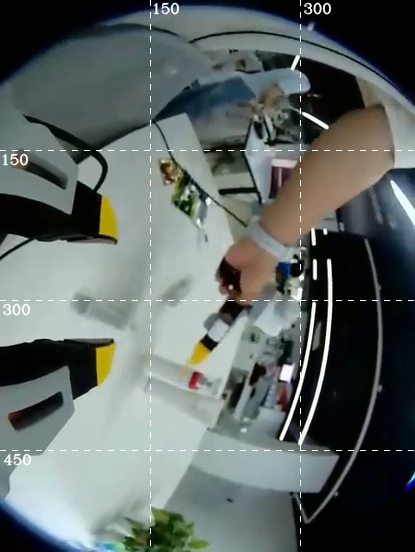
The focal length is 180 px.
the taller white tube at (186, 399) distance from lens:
28.7 cm.
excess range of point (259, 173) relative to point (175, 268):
14.2 cm.
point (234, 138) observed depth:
125.7 cm.
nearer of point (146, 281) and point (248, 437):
Point (146, 281).
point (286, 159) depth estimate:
66.4 cm.
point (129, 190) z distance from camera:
26.7 cm.
